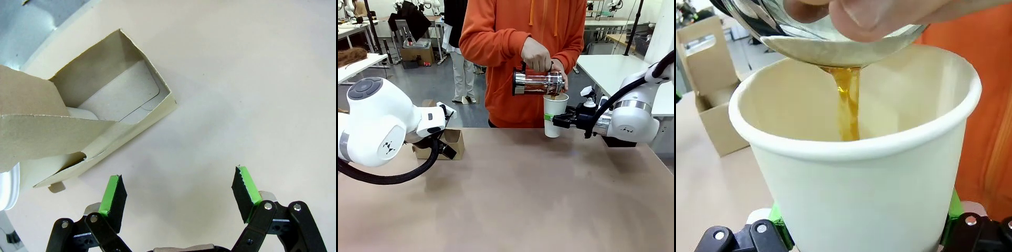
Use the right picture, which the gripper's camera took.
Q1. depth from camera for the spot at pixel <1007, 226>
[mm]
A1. 83

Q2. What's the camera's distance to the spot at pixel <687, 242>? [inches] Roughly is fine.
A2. 12

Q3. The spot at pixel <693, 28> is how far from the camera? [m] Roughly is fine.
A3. 0.42

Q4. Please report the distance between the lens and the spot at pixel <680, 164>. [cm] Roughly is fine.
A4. 46

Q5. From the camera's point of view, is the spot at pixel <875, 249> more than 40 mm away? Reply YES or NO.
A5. YES.

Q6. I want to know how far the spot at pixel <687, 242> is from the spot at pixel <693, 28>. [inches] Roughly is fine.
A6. 14

